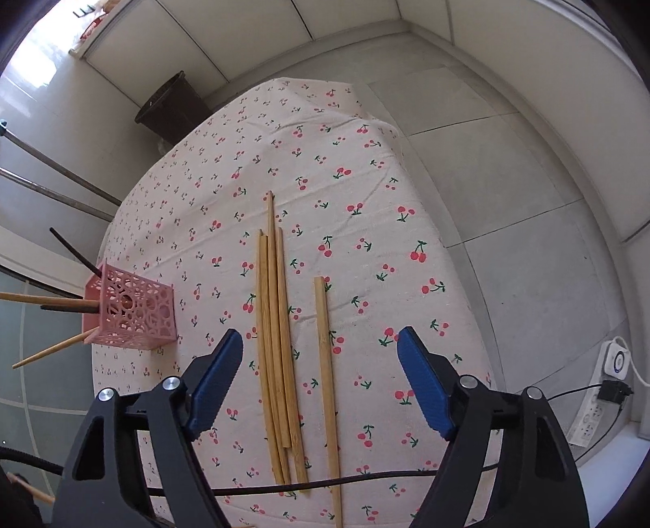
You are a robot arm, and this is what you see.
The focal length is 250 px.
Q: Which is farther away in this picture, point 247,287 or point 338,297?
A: Point 247,287
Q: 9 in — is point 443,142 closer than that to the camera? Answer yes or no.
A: No
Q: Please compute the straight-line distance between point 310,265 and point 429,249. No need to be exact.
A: 4 in
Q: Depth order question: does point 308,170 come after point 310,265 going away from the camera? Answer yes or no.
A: Yes
